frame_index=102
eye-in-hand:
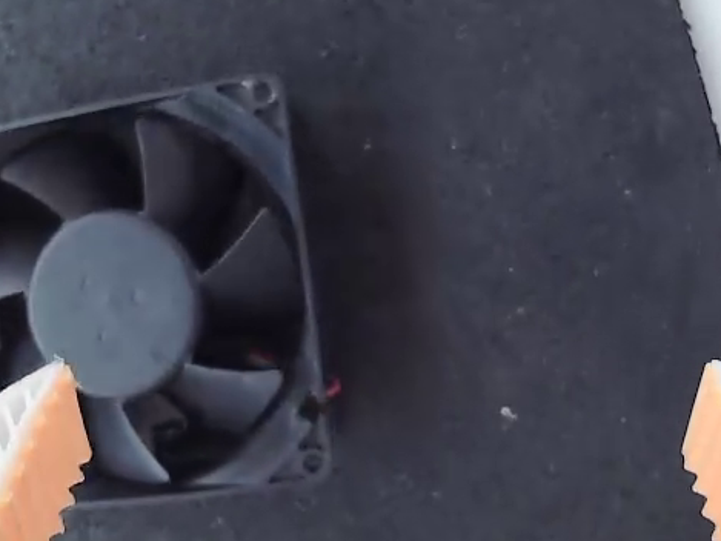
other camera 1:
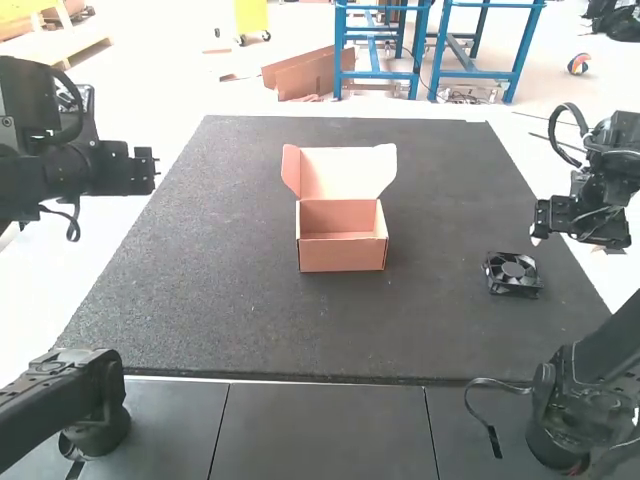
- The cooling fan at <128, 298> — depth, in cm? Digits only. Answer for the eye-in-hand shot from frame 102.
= 18.6
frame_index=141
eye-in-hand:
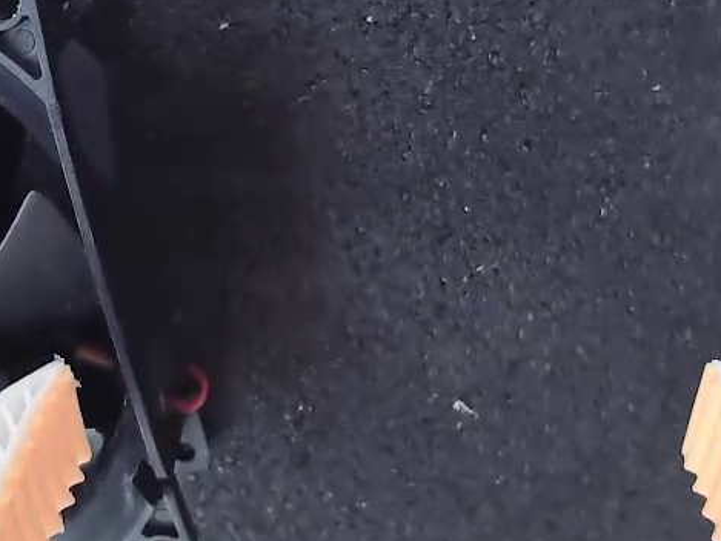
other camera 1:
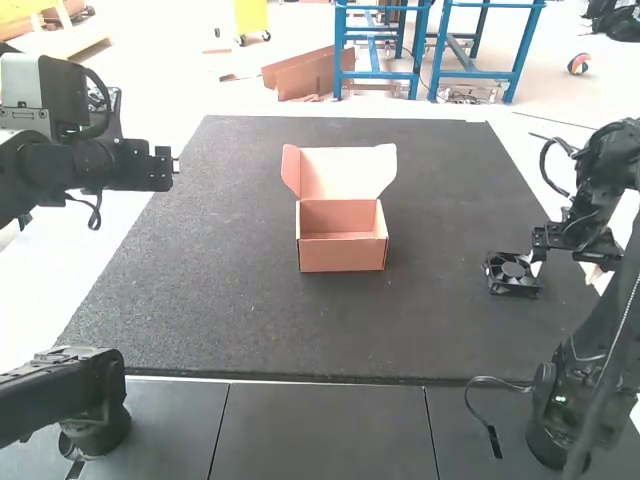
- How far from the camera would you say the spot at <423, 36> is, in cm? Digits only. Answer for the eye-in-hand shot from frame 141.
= 12.6
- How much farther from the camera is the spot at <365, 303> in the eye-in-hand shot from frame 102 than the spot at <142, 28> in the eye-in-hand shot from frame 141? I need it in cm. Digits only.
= 9.4
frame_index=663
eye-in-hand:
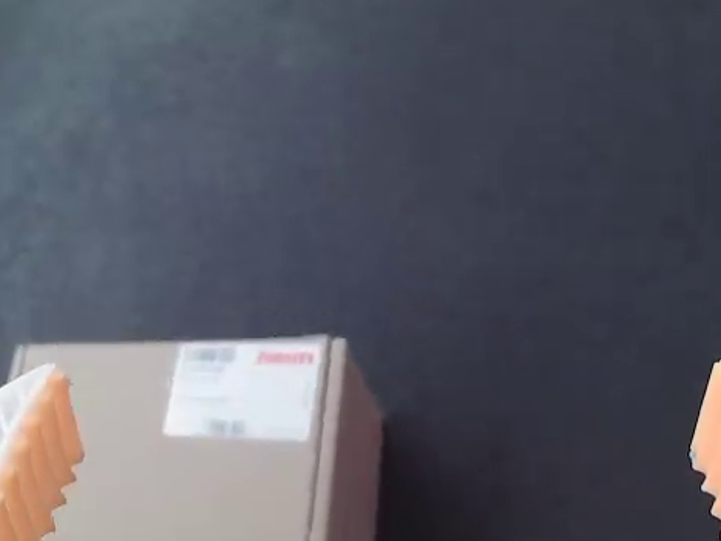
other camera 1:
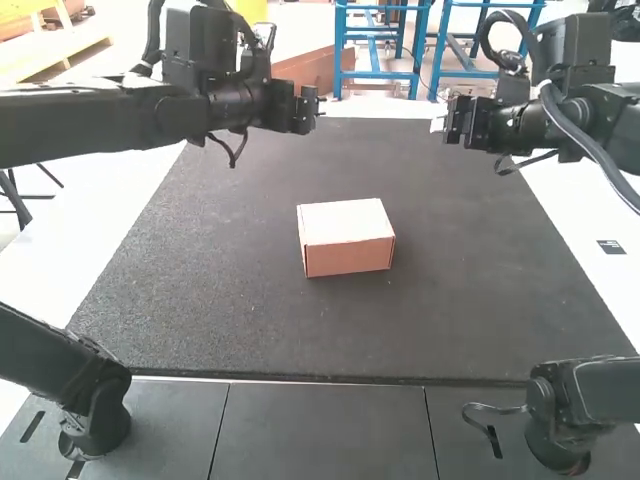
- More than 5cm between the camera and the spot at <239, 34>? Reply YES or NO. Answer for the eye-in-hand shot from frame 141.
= YES.
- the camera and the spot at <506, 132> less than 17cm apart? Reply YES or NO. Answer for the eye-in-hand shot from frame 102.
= NO.
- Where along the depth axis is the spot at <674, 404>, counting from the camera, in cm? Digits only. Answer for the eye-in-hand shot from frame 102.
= 22.2
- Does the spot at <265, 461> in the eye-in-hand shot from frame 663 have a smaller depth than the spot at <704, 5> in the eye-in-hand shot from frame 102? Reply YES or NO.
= NO.
